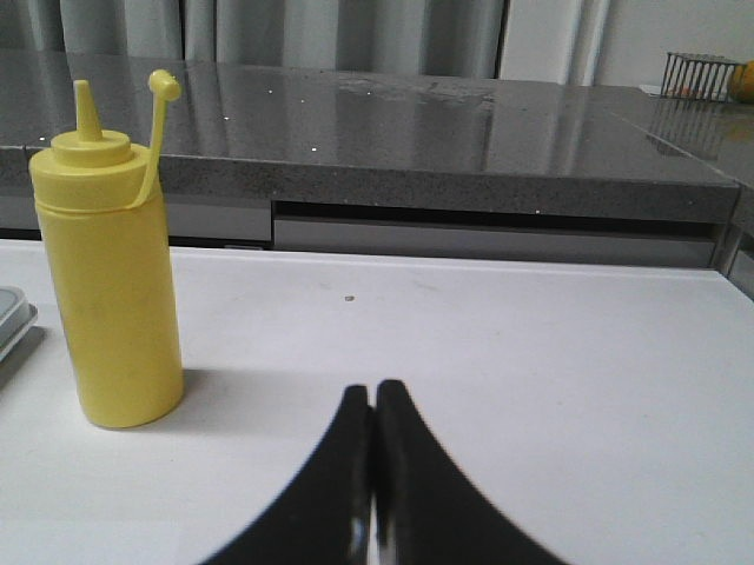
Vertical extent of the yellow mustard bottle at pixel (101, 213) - 18.4 cm
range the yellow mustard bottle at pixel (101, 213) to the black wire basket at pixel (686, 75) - 104.5 cm
